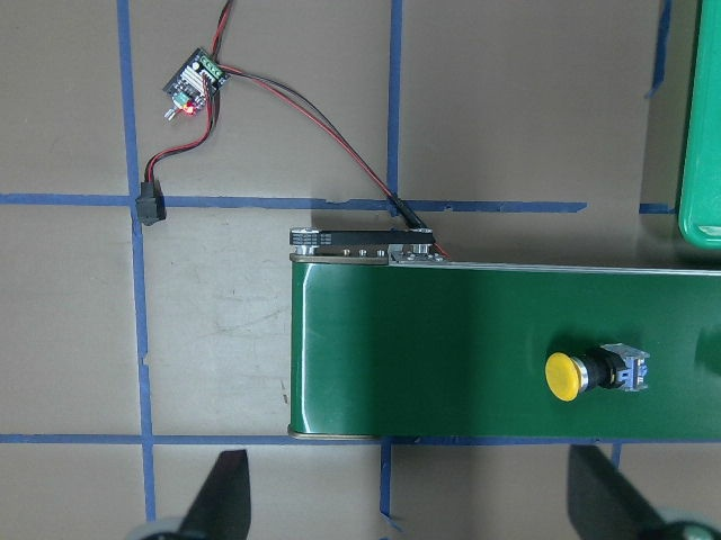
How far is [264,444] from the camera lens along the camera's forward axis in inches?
20.71

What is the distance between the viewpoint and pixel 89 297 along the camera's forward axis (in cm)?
49.6

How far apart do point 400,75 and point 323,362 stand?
264 mm

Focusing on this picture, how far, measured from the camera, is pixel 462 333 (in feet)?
1.43

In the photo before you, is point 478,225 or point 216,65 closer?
point 216,65

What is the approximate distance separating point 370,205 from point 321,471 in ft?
0.90

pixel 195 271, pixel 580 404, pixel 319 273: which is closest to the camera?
pixel 319 273

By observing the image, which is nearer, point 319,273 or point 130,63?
point 319,273

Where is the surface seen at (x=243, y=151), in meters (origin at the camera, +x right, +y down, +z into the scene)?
(-0.109, -0.111, 0.478)

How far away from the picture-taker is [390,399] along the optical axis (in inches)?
17.45

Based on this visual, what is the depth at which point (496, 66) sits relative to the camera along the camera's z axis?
47.3 cm

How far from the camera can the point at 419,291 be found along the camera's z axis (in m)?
0.43

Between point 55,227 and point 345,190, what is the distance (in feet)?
0.89

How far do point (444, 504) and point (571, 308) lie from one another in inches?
9.94

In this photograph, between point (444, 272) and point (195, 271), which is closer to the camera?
point (444, 272)

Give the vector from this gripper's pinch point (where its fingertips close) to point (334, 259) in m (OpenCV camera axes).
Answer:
(-0.036, -0.068, 0.262)

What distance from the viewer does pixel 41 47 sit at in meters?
0.46

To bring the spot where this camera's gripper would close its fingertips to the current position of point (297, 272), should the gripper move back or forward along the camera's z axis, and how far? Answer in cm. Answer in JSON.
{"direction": "forward", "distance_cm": 26.4}

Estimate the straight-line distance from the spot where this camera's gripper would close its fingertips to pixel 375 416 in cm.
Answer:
29.2

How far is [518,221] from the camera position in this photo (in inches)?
19.56

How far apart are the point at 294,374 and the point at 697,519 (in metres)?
0.46

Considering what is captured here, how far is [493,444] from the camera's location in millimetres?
534

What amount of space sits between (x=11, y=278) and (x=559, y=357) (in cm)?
49.9

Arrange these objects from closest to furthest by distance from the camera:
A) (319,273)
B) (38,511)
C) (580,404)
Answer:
(319,273)
(580,404)
(38,511)

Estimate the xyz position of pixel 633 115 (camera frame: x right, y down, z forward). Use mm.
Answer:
(251, -146, 484)

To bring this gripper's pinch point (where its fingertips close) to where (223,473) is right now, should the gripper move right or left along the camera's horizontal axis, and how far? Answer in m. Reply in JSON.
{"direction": "left", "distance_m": 0.048}

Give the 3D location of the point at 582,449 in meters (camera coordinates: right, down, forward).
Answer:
(0.058, 0.047, 0.138)
